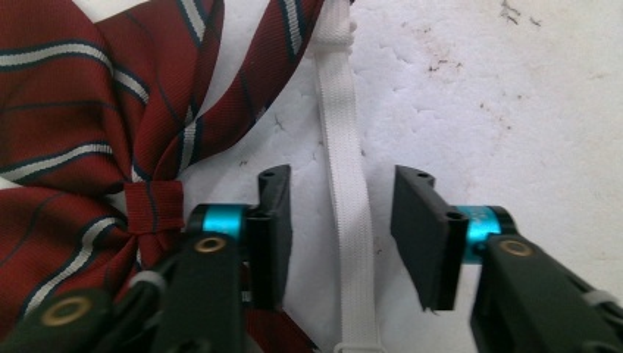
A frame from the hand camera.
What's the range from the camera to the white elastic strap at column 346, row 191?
roughly 107 millimeters

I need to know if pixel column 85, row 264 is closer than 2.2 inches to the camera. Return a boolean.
false

